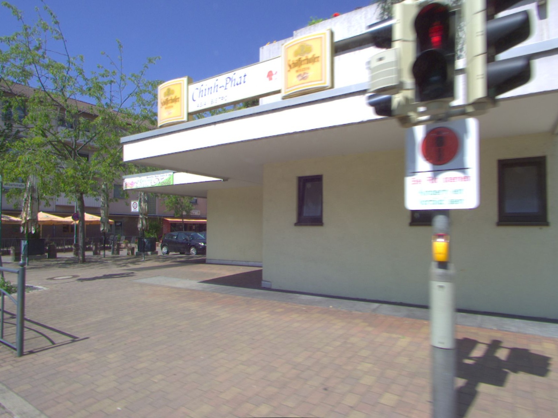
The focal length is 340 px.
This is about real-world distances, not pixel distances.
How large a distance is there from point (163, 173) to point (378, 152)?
7353 millimetres

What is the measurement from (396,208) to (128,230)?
34.9 metres

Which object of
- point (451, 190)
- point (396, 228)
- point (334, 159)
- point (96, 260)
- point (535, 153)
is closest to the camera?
point (451, 190)

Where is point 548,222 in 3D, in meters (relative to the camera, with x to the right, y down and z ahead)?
(3.98, 0.19, 5.03)

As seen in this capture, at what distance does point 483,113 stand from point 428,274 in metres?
4.12

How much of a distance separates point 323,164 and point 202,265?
258 inches

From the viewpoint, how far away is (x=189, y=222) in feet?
131

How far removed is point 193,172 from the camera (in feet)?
28.4

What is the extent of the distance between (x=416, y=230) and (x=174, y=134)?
465 cm

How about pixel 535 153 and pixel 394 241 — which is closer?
pixel 535 153

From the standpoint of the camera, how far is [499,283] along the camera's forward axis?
17.3 ft

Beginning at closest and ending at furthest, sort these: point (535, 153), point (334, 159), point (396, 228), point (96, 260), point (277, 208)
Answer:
point (535, 153), point (396, 228), point (334, 159), point (277, 208), point (96, 260)

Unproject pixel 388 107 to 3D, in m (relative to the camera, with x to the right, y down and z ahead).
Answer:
(0.80, -0.72, 2.53)

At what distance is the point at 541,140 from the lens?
511cm

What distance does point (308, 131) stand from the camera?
191 inches

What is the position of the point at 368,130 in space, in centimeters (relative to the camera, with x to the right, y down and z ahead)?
(128, -109, 493)

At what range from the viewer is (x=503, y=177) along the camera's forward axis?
5.39 m

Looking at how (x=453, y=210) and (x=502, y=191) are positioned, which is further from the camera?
(x=502, y=191)

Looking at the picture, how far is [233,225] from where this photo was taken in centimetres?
1222

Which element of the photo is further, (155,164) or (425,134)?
(155,164)

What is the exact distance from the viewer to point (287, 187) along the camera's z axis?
7.41 metres

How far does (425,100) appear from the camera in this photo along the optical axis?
7.34 ft

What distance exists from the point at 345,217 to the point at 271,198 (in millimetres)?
1785
